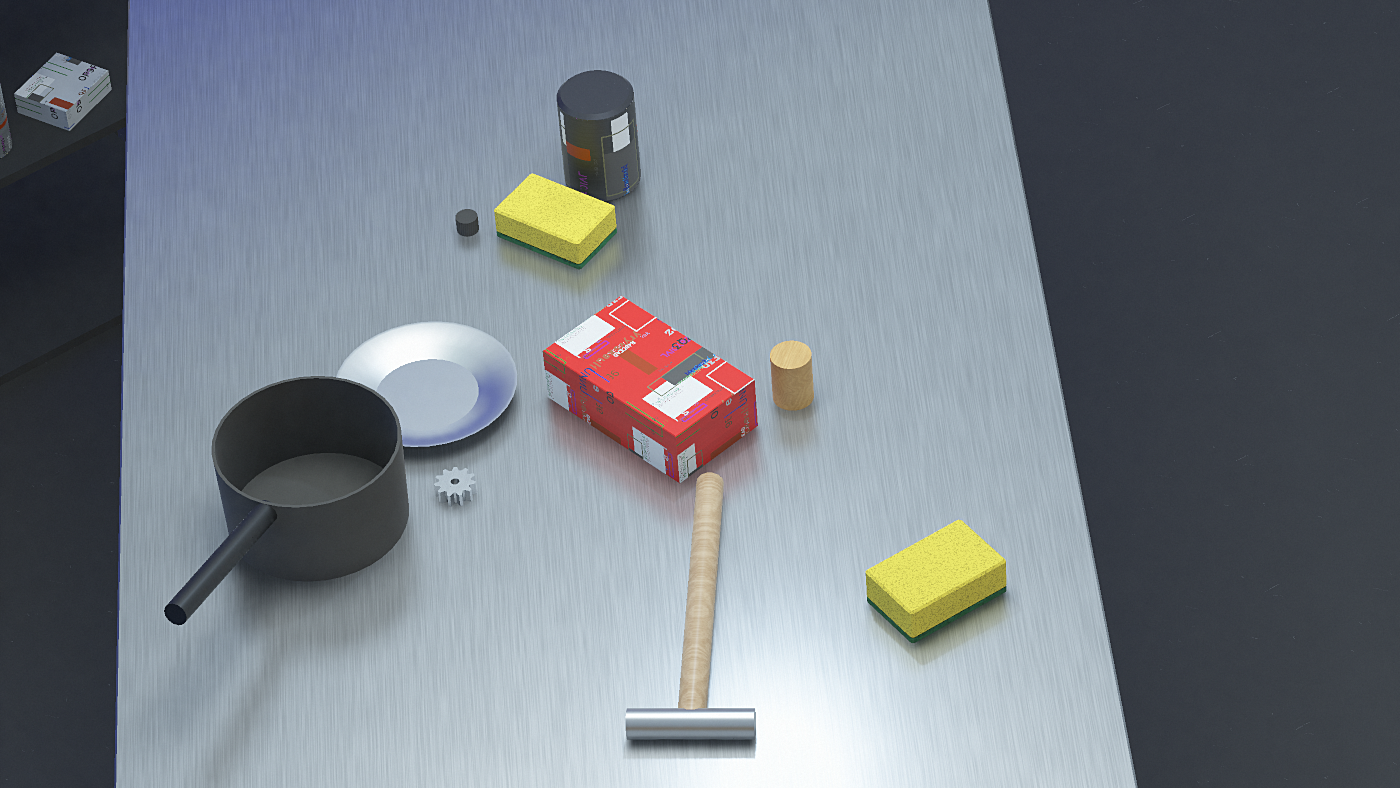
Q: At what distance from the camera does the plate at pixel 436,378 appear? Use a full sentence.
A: The z-distance from the camera to the plate at pixel 436,378 is 457 cm.
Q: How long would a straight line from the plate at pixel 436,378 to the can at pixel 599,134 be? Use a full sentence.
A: The distance of the plate at pixel 436,378 from the can at pixel 599,134 is about 30 cm.
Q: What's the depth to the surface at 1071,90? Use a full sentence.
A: The distance from the camera to the surface at 1071,90 is 627 cm.
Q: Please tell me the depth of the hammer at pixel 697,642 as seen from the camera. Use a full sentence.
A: Seen from the camera, the hammer at pixel 697,642 lies at a depth of 427 cm.
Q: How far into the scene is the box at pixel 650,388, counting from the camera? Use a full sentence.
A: In camera coordinates, the box at pixel 650,388 has a depth of 446 cm.
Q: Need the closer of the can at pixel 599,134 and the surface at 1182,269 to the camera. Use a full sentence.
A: Comparing how far the can at pixel 599,134 and the surface at 1182,269 are from the camera, the nearer is the can at pixel 599,134.
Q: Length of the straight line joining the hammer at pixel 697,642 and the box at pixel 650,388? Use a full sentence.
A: Measured point to point, the hammer at pixel 697,642 and the box at pixel 650,388 are 29 cm apart.
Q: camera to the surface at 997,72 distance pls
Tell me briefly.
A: The depth at the surface at 997,72 is 486 cm.
